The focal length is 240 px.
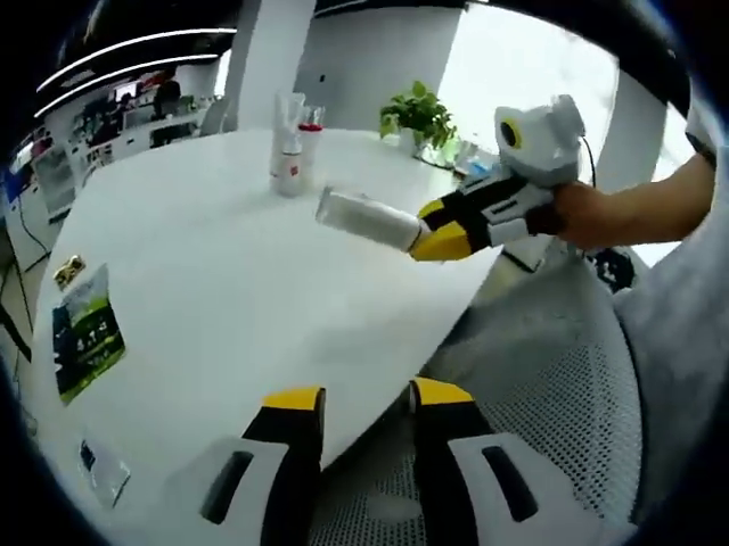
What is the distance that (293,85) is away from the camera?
221.2 centimetres

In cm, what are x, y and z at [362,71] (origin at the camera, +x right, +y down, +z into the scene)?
(-7.5, -248.6, 220.3)

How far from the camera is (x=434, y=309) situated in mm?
265

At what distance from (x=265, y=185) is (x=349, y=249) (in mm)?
250

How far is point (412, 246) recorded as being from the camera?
197mm

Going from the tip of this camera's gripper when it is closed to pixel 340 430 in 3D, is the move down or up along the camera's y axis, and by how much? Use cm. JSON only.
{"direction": "down", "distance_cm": 6.1}

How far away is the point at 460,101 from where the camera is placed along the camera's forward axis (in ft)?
6.150

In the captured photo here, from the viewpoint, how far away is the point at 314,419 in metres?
0.076

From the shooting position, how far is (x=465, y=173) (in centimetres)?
89.0

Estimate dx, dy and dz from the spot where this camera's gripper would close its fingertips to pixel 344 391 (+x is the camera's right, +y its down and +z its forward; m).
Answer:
(-0.016, 0.041, 0.046)

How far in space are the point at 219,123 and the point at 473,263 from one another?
6.550ft

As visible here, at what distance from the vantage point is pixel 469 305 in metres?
0.291

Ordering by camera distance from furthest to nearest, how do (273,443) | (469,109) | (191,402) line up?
(469,109) > (191,402) > (273,443)

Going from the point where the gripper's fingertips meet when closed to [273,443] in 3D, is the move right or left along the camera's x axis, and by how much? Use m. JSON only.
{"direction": "left", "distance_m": 0.027}

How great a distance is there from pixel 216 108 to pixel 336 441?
2.284 meters

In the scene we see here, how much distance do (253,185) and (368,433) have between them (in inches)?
17.71

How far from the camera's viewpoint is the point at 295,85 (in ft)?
8.970

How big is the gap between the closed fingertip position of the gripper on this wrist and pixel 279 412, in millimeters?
57

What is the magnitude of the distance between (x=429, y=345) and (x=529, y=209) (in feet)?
0.505

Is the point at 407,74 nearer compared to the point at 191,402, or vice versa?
the point at 191,402

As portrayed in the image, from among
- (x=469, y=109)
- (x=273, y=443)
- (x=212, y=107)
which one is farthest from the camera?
(x=469, y=109)

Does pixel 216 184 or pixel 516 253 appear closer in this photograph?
pixel 216 184

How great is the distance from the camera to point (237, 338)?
0.178 meters

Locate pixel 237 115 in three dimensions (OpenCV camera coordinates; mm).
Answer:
(-1472, -1768, 1985)

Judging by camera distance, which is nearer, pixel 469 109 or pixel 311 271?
pixel 311 271

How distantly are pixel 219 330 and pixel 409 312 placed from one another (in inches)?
7.48

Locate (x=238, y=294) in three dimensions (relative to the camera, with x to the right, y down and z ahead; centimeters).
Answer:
(-12.9, 2.1, 21.5)
